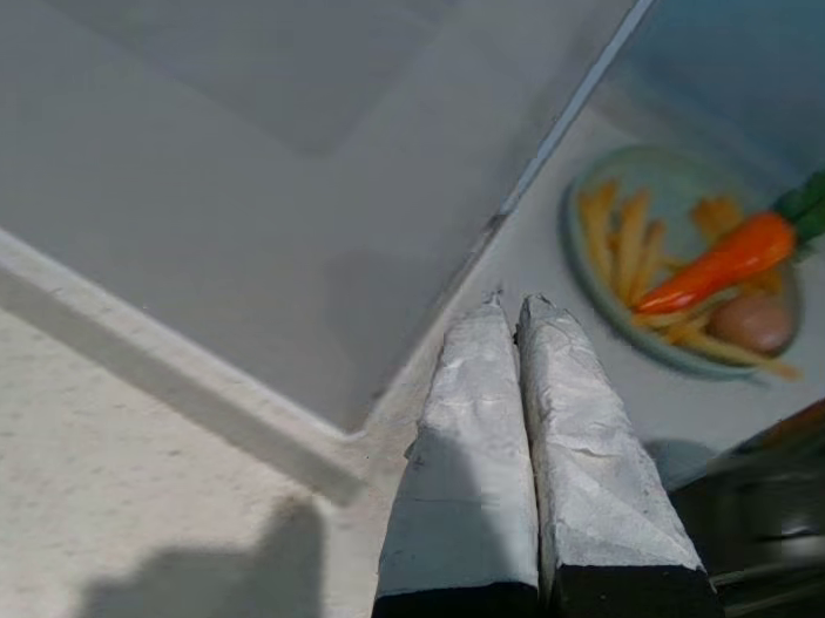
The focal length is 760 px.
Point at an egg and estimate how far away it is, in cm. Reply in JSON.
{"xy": [749, 321], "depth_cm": 54.0}
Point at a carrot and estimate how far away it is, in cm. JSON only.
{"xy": [754, 248], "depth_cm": 56.2}
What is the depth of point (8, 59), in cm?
27.9
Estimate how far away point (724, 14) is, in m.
0.50
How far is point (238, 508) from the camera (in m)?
0.39
